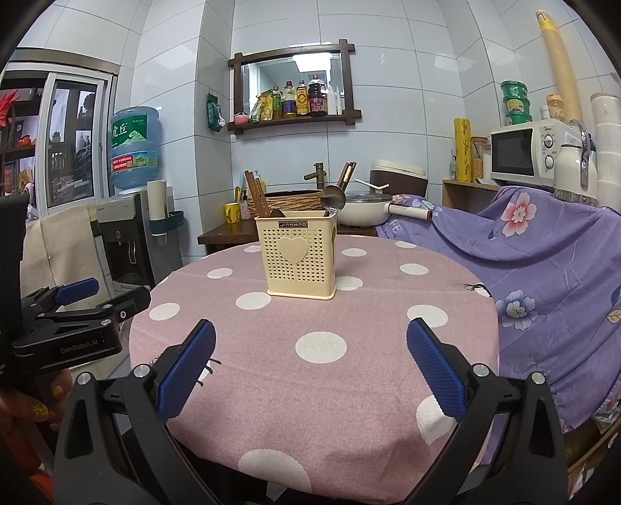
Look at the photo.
- the metal ladle at (333, 199) z-depth: 40.3cm
- front-most of point (309, 410), point (250, 93): Point (309, 410)
- viewer distance to point (469, 215): 80.3cm
- proximity winner point (276, 62) vs point (434, 282): Point (434, 282)
- point (338, 133) z-depth: 125.0cm
